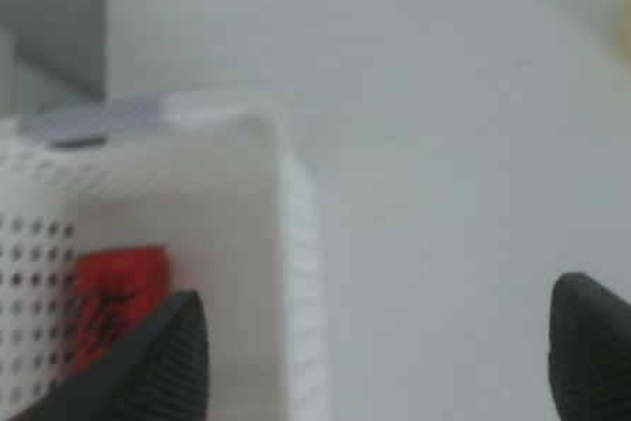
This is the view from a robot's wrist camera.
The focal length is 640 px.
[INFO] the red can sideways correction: Left by 14.2 cm.
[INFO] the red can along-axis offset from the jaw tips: 25.1 cm.
